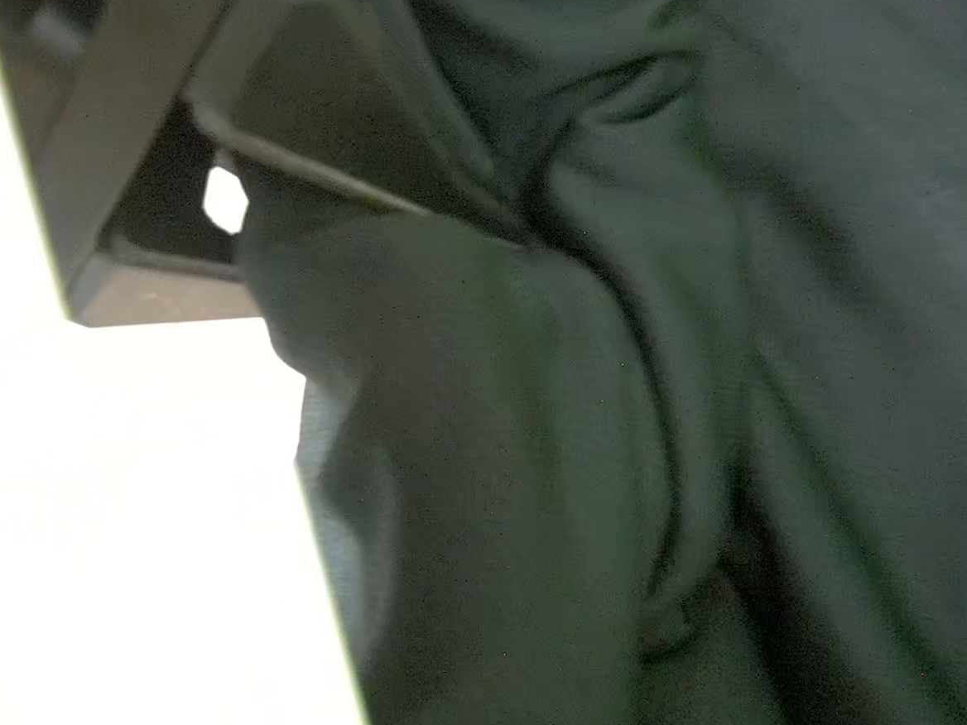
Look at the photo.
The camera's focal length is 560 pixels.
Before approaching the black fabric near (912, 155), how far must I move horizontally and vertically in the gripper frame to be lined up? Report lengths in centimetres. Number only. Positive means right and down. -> (+5.9, -7.7)
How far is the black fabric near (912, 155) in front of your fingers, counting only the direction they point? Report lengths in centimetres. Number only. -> 1.2
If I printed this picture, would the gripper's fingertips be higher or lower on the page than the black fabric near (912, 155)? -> lower
